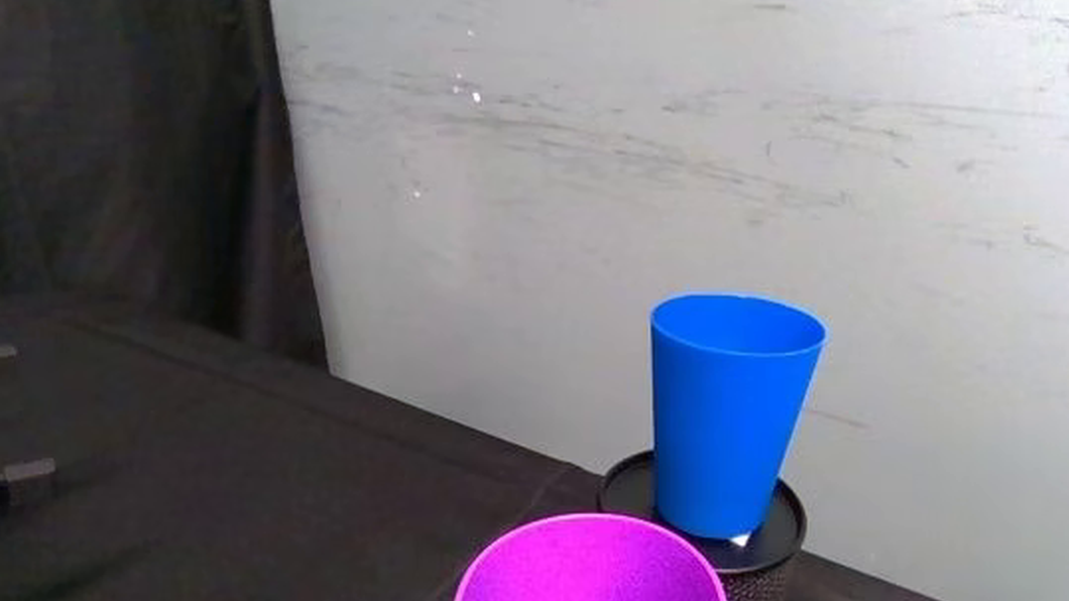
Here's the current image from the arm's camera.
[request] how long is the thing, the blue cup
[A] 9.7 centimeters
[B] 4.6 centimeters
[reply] A
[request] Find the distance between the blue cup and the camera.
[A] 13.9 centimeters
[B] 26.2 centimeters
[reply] B
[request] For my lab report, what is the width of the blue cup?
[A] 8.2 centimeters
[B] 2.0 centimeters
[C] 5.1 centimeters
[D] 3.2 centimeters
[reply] C
